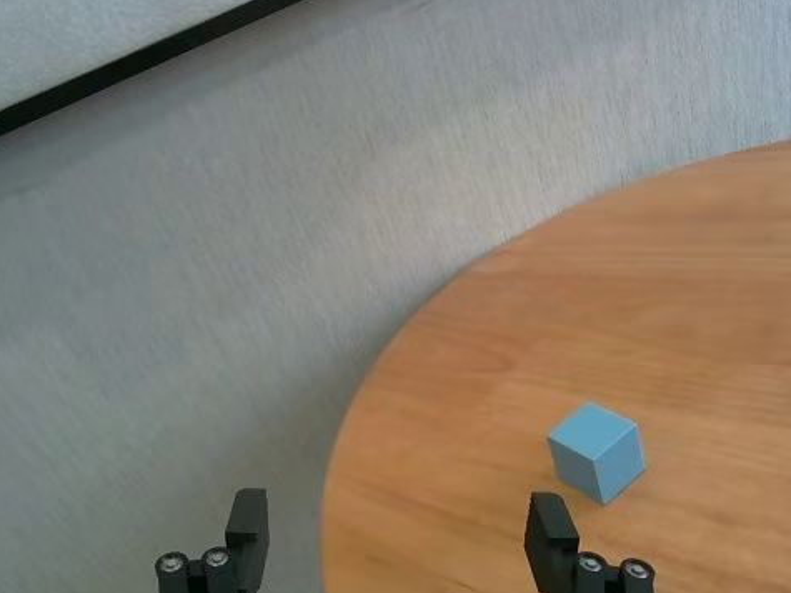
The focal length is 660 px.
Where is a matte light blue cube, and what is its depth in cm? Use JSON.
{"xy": [595, 447], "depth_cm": 30.0}
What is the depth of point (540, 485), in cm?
33.3
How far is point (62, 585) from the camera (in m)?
0.548
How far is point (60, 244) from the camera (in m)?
0.452
